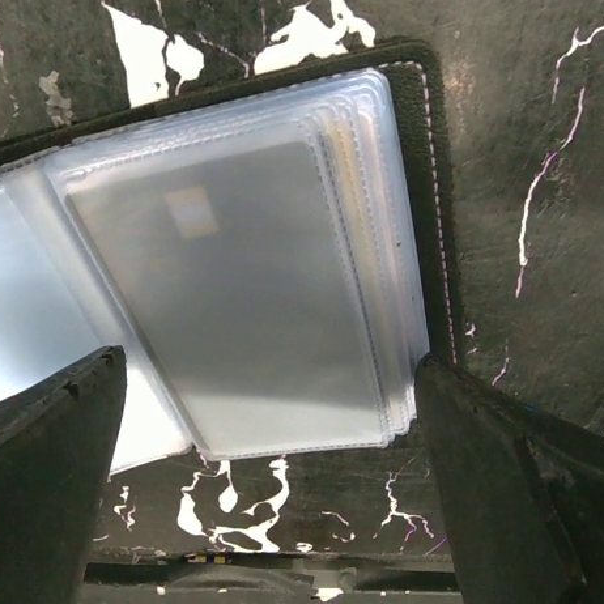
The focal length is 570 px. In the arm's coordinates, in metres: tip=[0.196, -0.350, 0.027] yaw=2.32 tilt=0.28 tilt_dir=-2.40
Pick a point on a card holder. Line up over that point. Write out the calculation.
Card holder: at (272, 373)
Going straight down, the gripper lands at: (267, 364)
Gap right in the image ~ 0.001 m
Gap up in the image ~ 0.004 m
Image right, in the arm's axes = (cos(yaw), sin(yaw)) = (cos(2.32), sin(2.32)) = (-0.681, 0.732)
Image up, in the arm's axes = (-sin(yaw), cos(yaw)) = (-0.732, -0.681)
Move = gap right * image right + gap up * image up = 0.001 * (-0.681, 0.732) + 0.004 * (-0.732, -0.681) = (-0.004, -0.002) m
New position = tip + move = (0.196, -0.350) + (-0.004, -0.002) = (0.192, -0.352) m
Length of the move = sqrt((-0.004)**2 + (-0.002)**2) = 0.004 m
Already lined up (within 0.02 m)? 0.004 < 0.02, so yes
